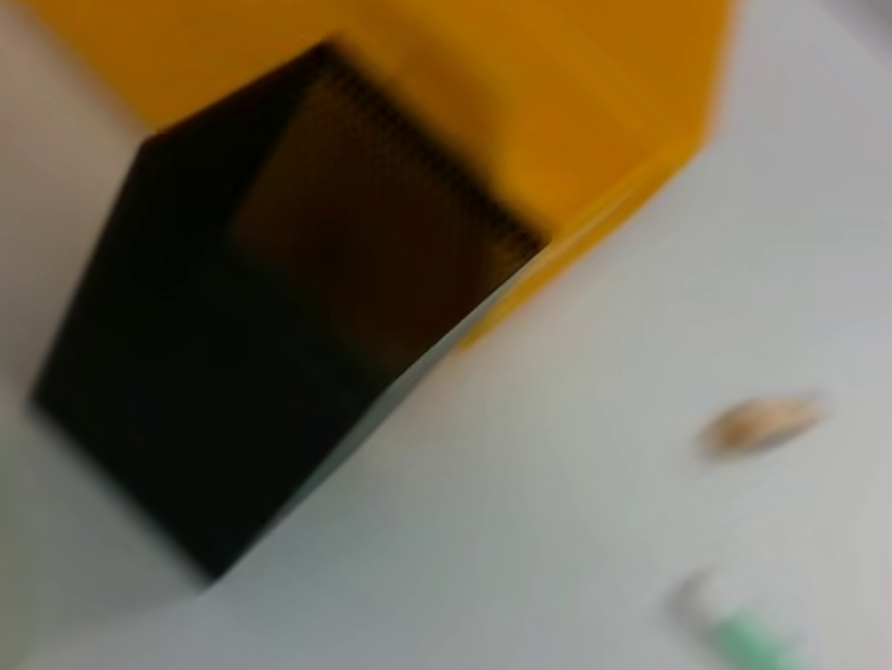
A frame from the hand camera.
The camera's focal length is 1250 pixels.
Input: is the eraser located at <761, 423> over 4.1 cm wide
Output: no
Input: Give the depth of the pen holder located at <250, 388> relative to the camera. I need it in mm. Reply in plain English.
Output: From where the picture was taken, the pen holder located at <250, 388> is about 281 mm away.
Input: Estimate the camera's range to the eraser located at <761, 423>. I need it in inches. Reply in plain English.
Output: Looking through the camera, the eraser located at <761, 423> is about 16.4 in away.
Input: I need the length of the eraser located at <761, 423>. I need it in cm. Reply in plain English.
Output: In real life, the eraser located at <761, 423> is about 4.0 cm long.
